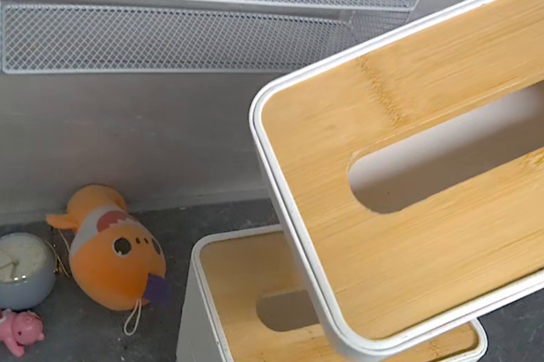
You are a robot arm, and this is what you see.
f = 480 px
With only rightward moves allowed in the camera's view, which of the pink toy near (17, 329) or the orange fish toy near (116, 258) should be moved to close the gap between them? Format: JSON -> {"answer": "the pink toy"}
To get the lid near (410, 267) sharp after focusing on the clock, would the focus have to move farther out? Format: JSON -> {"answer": "no"}
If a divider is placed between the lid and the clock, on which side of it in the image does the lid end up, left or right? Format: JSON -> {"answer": "right"}
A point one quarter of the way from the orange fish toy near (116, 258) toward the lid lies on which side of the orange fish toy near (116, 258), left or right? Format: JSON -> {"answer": "right"}
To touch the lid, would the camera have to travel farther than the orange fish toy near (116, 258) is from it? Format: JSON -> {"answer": "no"}
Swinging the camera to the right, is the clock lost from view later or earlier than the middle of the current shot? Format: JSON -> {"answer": "earlier"}
